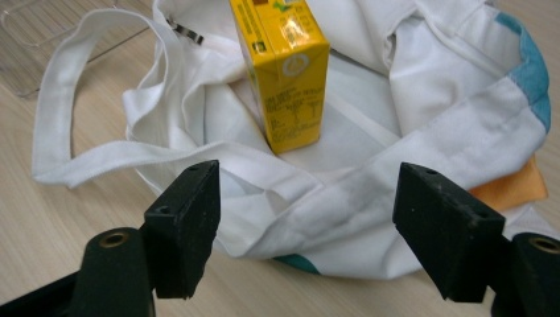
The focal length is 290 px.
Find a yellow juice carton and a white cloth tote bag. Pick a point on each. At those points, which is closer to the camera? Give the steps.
Yellow juice carton: at (284, 44), depth: about 14.3 cm
White cloth tote bag: at (436, 103), depth: about 20.3 cm
Compare the depths: 14.3 < 20.3
Closer to the camera: yellow juice carton
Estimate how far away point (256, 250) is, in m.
0.159
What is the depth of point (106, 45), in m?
0.288
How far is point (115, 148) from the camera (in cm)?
18.1
